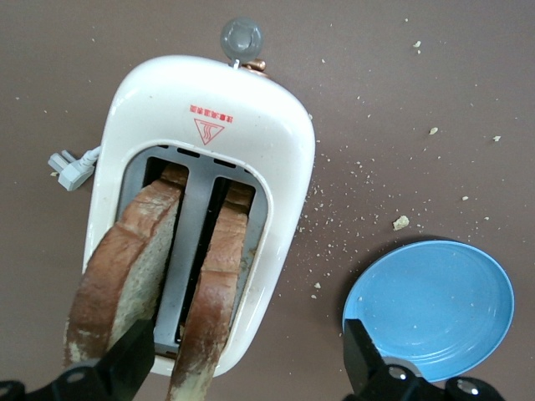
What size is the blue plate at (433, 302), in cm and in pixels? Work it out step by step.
True size ≈ 17.7 cm
Edge pixels: (386, 356), (483, 253)
Size in the image = √((483 − 386)² + (356 − 253)²) = 141 px
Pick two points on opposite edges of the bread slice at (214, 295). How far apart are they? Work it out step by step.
True size ≈ 1.8 cm
Edge pixels: (195, 290), (234, 300)
Size in the image = √((234 − 195)² + (300 − 290)²) = 40 px
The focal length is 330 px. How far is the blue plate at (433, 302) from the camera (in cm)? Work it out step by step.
Depth = focal length × true size / size in the image = 330 × 17.7 / 141 = 41.4 cm
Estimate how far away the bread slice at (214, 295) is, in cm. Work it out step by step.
Depth = focal length × true size / size in the image = 330 × 1.8 / 40 = 14.8 cm
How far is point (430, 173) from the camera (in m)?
0.350
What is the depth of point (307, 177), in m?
0.197
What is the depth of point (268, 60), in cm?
31.8
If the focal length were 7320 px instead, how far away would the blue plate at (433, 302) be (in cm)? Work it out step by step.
Depth = focal length × true size / size in the image = 7320 × 17.7 / 141 = 918.9 cm
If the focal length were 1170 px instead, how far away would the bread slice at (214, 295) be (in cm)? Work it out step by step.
Depth = focal length × true size / size in the image = 1170 × 1.8 / 40 = 52.6 cm
